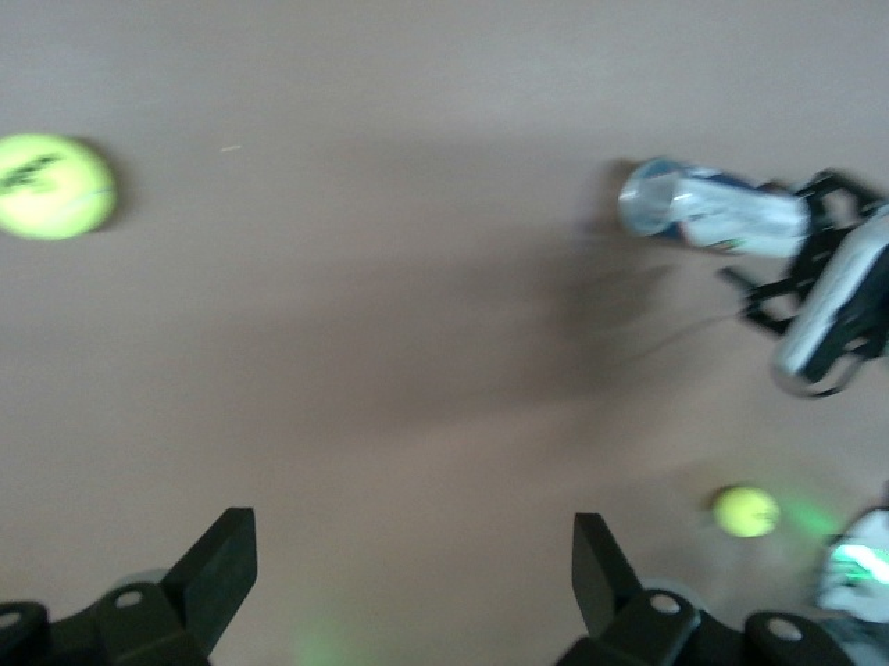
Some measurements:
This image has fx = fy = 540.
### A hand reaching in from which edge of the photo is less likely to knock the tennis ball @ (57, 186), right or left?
Right

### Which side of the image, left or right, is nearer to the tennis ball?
Left

